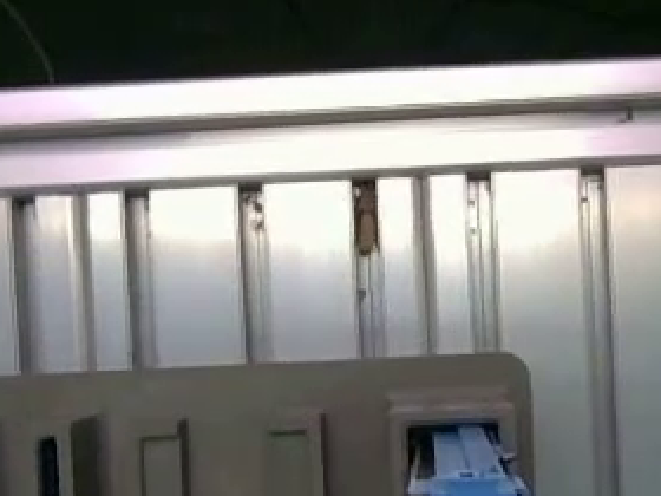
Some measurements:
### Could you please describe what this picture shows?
The picture shows a shiny silver surface with vertical grooves beneath a horizontal rail, with a small brown object lodged in one groove and a grey-brown panel holding a light blue piece in the foreground.

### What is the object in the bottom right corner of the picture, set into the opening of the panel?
It is a light blue piece that appears to be made of plastic.

### Give the depth of the spot at (300, 303) relative to the camera. Tell me briefly.
Maybe 32.9 cm.

### What's the depth to the point seen at (227, 454)? Answer in a sentence.
The depth is 31.8 cm.

### How far into the scene is the spot at (487, 197), counting from the camera? Answer in a sentence.
The spot at (487, 197) sits about 32.9 cm away.

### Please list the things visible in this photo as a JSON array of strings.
["silver metallic surface with vertical grooves", "horizontal metallic rail", "grey-brown panel with rectangular recesses", "light blue piece in an opening", "small brown object in a groove"]

